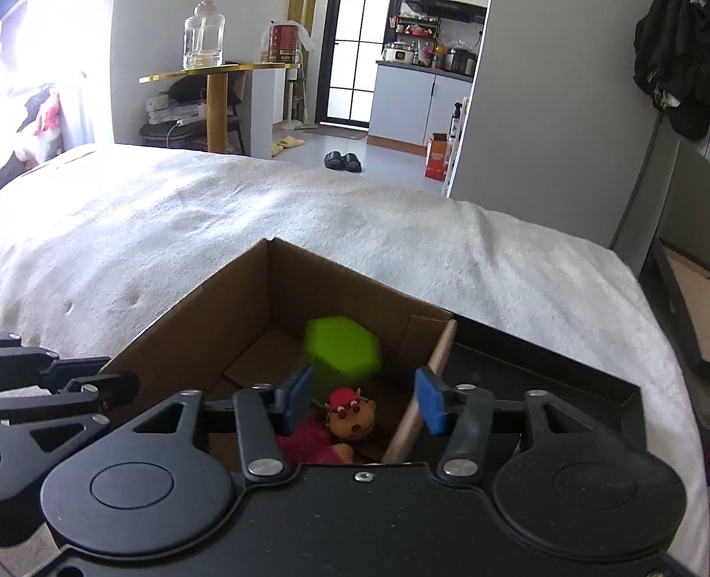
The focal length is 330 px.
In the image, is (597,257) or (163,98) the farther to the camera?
(163,98)

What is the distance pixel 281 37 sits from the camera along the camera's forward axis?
75.8cm

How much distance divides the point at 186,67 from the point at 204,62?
51 mm

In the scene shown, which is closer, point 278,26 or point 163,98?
point 278,26

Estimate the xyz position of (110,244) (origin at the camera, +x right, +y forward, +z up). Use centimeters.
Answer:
(-35.4, 35.7, 6.4)

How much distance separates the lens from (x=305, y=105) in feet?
8.950

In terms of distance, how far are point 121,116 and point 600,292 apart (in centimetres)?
178.4

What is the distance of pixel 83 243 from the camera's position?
35.6 centimetres

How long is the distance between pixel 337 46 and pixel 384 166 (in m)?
1.485

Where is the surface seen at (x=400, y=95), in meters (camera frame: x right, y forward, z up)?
(0.273, 2.166, 1.457)

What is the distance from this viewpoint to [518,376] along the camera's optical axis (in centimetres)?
27.1

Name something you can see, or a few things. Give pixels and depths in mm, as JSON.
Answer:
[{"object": "gold side table", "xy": [213, 71], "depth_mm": 643}, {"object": "black tray", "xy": [555, 369], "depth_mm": 264}, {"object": "magenta toy", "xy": [306, 444], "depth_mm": 175}]

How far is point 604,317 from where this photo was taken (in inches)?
14.31

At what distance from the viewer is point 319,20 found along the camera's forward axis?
2231mm

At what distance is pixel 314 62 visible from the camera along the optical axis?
2.486 metres

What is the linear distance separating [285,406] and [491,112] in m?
1.420

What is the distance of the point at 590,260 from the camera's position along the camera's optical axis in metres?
0.477

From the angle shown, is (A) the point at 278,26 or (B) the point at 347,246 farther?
(A) the point at 278,26
